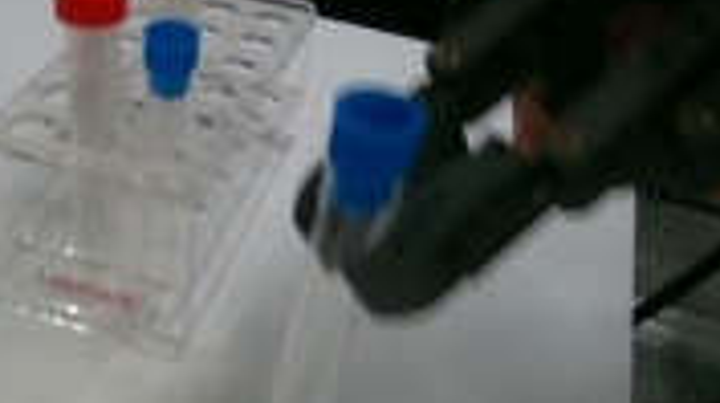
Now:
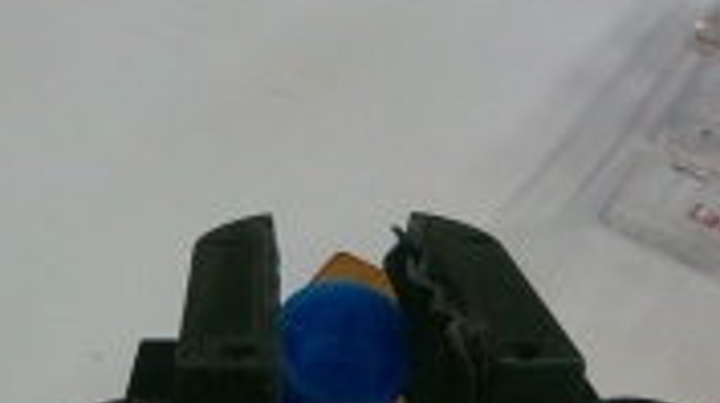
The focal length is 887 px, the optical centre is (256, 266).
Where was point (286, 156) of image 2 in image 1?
out of view
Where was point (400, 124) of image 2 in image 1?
out of view
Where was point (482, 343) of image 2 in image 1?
on the gripper
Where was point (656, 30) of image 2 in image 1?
hidden
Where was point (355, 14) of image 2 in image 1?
out of view
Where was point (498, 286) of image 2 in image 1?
on the gripper
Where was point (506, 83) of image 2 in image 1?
out of view
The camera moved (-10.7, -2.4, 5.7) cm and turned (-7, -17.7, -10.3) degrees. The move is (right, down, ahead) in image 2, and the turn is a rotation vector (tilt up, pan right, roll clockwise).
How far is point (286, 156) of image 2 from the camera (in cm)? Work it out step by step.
Same point in image 1: out of view, so can't triangulate
Depth by eye ≈ 30.4 cm
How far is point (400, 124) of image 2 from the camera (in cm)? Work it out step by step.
Same point in image 1: out of view, so can't triangulate
Depth by eye ≈ 31.7 cm
